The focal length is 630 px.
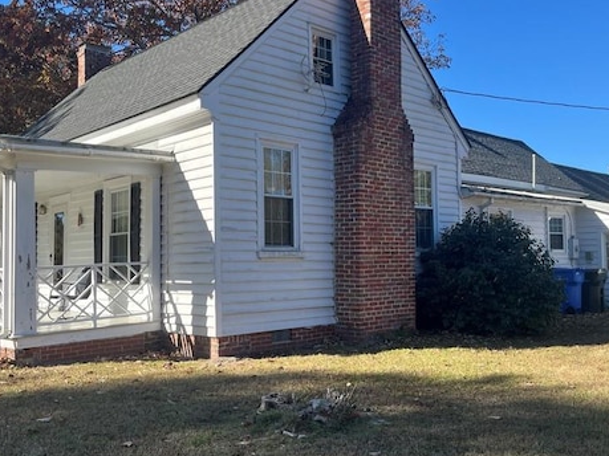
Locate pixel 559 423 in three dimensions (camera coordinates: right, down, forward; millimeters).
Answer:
(2250, 1730, 5407)

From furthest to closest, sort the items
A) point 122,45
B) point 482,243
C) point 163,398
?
1. point 122,45
2. point 482,243
3. point 163,398

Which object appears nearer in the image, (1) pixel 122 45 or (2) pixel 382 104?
(2) pixel 382 104

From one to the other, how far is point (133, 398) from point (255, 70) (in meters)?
5.49

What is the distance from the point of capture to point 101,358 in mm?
9633

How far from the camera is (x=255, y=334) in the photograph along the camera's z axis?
9845 millimetres

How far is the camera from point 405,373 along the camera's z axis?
795 cm

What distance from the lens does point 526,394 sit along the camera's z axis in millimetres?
6631

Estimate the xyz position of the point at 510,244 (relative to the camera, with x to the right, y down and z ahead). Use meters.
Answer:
(3.96, 0.32, 11.83)

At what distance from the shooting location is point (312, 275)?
10.7m

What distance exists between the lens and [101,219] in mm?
12839

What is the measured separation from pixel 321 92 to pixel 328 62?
25.2 inches

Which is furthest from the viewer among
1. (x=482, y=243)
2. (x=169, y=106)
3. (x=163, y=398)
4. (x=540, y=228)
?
(x=540, y=228)

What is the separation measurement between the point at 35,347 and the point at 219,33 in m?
6.49

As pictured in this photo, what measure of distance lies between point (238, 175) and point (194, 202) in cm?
79

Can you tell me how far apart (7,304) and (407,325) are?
21.2 feet

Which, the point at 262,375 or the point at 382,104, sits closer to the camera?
the point at 262,375

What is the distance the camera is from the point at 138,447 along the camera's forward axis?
16.5ft

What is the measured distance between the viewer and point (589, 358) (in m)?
8.87

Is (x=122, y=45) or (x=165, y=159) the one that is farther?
(x=122, y=45)

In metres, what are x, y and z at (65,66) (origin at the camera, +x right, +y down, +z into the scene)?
(-8.88, -6.02, 23.94)

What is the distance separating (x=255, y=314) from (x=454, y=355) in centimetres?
311

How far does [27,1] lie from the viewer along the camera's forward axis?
2413 centimetres
